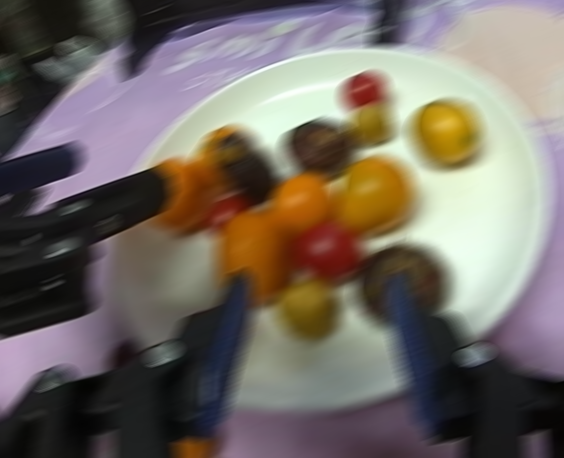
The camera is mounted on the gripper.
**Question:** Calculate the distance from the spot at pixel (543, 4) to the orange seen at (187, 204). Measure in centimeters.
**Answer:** approx. 35.5 centimeters

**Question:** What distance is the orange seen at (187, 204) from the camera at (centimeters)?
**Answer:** approx. 22.8 centimeters

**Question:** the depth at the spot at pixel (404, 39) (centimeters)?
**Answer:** approx. 30.8 centimeters

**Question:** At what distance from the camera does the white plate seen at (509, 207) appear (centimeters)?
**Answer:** approx. 17.2 centimeters

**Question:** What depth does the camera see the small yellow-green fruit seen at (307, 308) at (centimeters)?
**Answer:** approx. 16.8 centimeters

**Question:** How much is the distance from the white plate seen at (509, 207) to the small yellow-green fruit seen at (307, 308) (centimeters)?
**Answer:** approx. 11.1 centimeters

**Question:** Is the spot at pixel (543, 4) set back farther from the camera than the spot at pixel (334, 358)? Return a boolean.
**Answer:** true

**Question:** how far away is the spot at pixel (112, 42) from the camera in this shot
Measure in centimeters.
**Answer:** approx. 130.8 centimeters

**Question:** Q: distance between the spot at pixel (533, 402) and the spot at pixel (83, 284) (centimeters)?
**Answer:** approx. 11.1 centimeters

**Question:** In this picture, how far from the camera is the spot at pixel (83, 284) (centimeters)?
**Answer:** approx. 9.4 centimeters

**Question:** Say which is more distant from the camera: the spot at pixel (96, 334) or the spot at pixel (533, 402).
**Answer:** the spot at pixel (96, 334)

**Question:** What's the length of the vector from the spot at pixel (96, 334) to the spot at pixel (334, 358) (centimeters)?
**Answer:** approx. 16.1 centimeters

